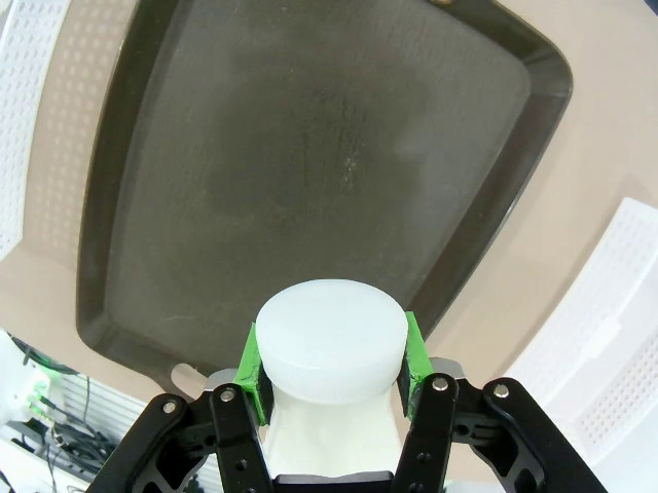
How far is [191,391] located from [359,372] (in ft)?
0.902

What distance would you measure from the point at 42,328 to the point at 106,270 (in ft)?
0.493

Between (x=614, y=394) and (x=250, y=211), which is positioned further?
(x=614, y=394)

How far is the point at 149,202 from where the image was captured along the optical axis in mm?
261

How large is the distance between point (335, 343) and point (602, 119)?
288mm

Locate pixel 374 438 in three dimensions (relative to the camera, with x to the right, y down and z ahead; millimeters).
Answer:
(16, 66, 124)

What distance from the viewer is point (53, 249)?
0.918 ft

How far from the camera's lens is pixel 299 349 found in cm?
11.6

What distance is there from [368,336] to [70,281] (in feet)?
1.033

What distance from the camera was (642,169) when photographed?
25.1cm

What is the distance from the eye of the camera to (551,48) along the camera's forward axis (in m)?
0.190

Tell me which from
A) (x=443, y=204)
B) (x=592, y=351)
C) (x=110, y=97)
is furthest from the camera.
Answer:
(x=592, y=351)

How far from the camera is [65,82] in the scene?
0.215 metres

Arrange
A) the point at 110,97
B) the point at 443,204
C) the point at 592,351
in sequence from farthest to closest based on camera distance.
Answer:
the point at 592,351, the point at 443,204, the point at 110,97

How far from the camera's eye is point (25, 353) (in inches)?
19.47

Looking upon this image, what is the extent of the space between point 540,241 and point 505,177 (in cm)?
8.2

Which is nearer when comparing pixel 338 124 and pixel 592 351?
pixel 338 124

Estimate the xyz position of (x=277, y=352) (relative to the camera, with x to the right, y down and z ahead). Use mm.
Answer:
(-17, 31, 115)

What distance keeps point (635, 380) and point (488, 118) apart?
1.255ft

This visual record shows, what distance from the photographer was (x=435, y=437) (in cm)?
7.8

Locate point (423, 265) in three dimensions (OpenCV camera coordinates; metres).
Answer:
(0.073, 0.008, 0.289)

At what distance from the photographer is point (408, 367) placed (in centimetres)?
11.7
